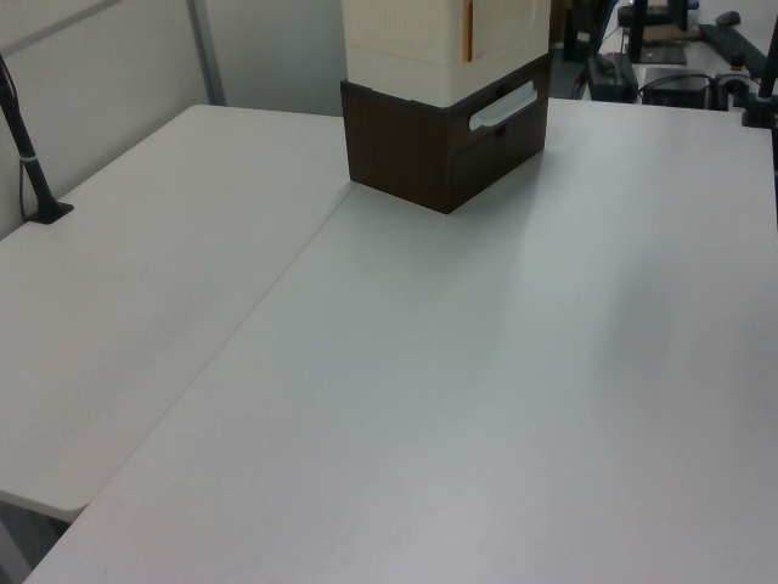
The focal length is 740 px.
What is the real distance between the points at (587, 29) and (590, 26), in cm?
1.2
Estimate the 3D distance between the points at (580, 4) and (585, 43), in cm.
7.6
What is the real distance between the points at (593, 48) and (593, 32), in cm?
3.5
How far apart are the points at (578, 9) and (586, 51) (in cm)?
7.8
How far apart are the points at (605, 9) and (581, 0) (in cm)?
7.2
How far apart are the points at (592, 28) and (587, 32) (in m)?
0.010
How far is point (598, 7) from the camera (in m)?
1.015
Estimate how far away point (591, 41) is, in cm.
104.9
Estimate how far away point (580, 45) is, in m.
1.052
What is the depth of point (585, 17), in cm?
99.7
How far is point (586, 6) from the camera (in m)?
0.979
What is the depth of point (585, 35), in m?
1.042
